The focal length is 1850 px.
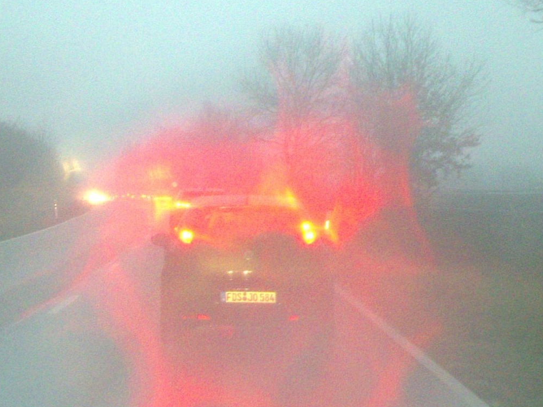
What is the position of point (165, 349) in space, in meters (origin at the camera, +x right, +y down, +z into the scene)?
(-0.95, 1.30, 16.60)

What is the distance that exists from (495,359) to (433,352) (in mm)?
571

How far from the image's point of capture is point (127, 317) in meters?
16.7

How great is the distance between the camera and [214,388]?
16594 mm

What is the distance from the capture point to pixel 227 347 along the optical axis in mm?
16602

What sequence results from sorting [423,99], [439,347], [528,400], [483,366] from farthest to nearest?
[423,99] > [439,347] > [483,366] > [528,400]

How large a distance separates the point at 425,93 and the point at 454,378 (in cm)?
5205

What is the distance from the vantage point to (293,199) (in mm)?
16732

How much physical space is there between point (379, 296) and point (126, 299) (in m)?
2.25

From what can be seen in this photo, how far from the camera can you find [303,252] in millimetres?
16693

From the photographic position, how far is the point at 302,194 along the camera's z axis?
16695 millimetres

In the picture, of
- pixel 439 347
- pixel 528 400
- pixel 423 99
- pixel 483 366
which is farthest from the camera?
pixel 423 99

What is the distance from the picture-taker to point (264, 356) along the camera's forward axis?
1656 cm

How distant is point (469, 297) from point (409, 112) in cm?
4184

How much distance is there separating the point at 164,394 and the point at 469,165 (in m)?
50.6

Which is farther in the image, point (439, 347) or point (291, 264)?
point (439, 347)

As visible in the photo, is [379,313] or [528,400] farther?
[379,313]

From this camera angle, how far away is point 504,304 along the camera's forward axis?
75.7ft

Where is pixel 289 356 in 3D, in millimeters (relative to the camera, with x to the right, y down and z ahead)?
(164, 1362, 16568)

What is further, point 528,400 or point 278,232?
point 278,232

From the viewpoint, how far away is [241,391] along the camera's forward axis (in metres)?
16.6

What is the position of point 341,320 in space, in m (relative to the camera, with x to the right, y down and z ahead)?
(0.62, 1.03, 16.53)

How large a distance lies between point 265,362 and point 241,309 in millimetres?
523
